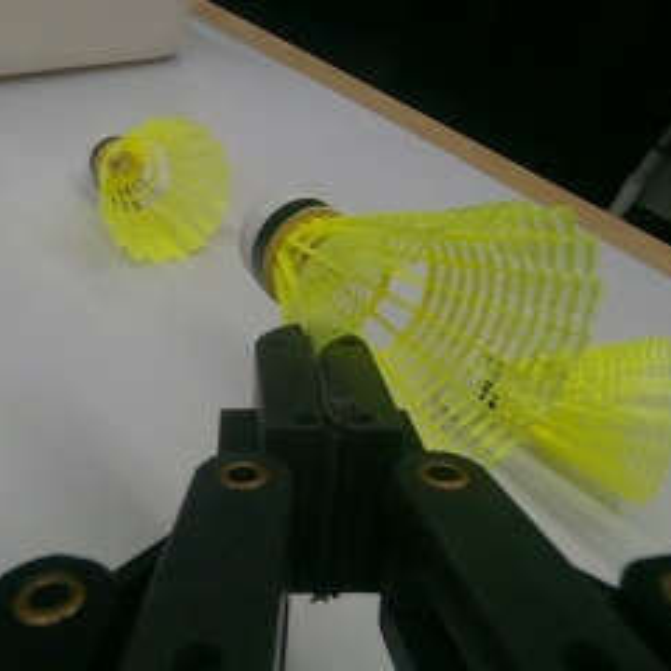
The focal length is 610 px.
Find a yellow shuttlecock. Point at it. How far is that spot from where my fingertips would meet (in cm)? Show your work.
Where the fingertips would meet: at (301, 370), depth ≈ 11.2 cm
Yellow shuttlecock: at (160, 169), depth ≈ 28.6 cm
Forward = object depth − fingertip depth = 28.6 − 11.2 = 17.4 cm
Right of the fingertips ≈ -5.2 cm
Down from the fingertips ≈ -8.5 cm
Distance = √(forward² + right² + down²) = √(17.4² + (-5.2)² + (-8.5)²) = 20.1 cm
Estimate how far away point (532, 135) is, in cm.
159.8
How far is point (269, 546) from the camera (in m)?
0.06
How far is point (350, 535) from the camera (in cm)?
8.2
